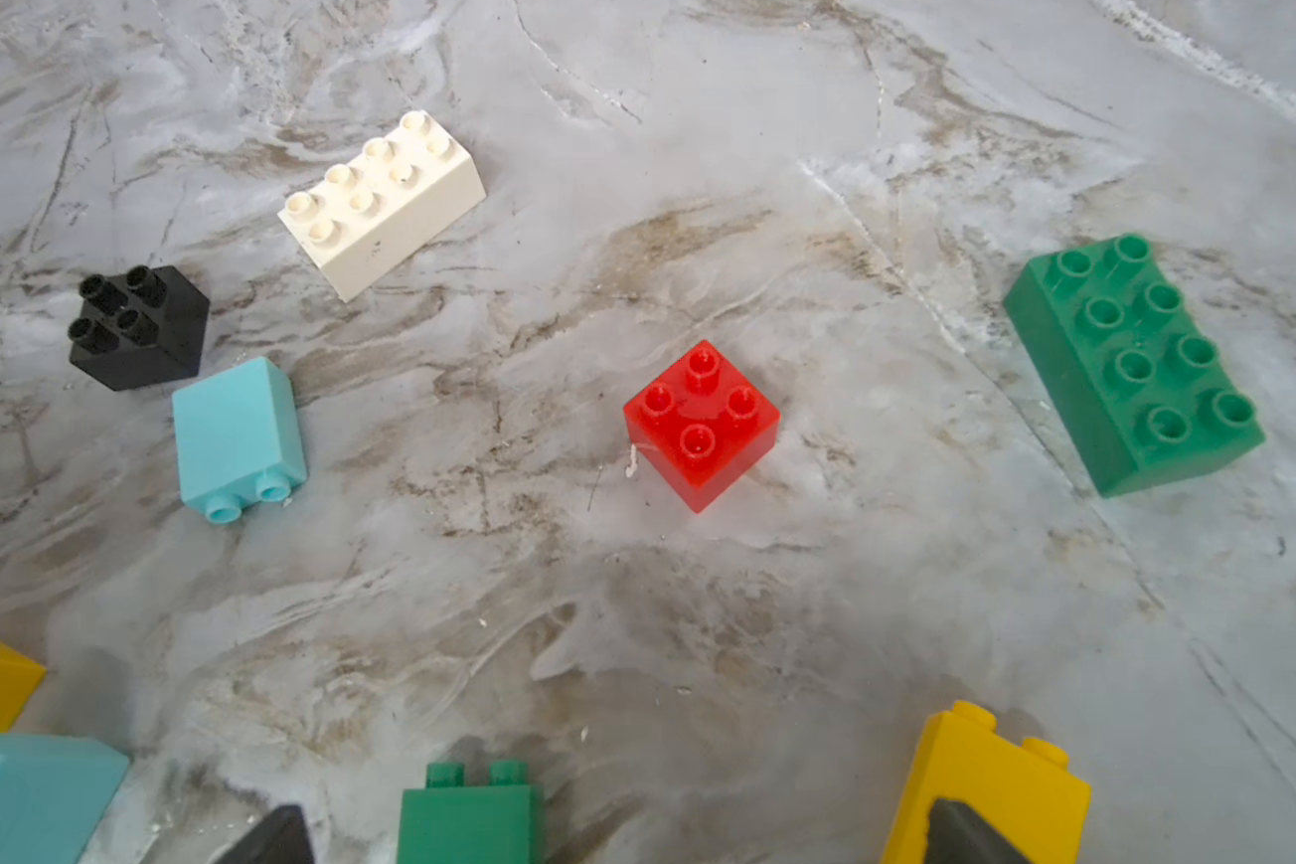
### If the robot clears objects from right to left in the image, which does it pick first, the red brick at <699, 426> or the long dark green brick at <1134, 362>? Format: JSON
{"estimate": "the long dark green brick"}

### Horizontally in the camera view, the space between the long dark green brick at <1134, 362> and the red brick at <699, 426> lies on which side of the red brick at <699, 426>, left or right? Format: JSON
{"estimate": "right"}

